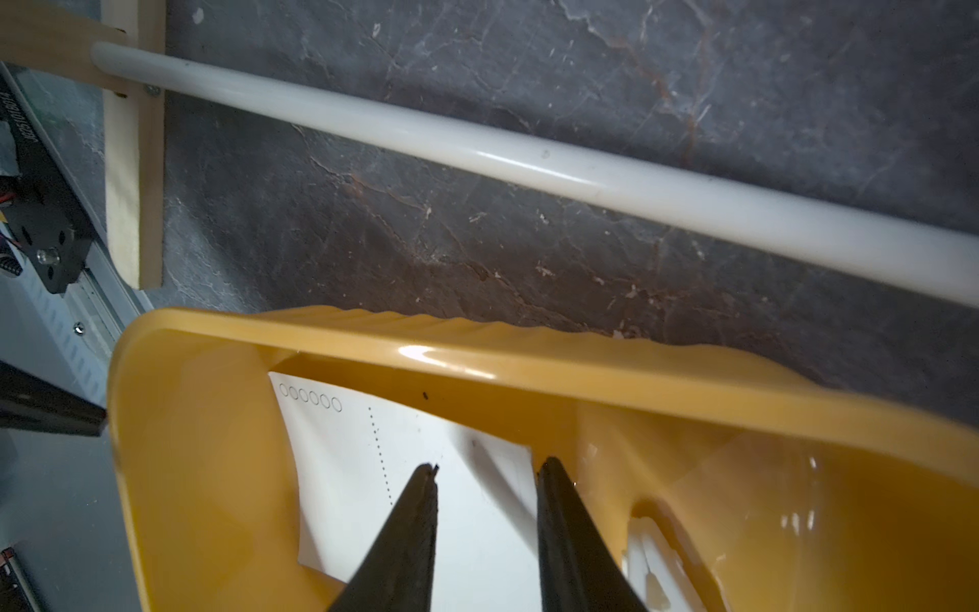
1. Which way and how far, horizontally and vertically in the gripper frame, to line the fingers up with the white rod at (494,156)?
0.3 cm to the right / 7.7 cm up
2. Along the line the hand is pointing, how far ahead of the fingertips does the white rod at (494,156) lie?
4.5 cm
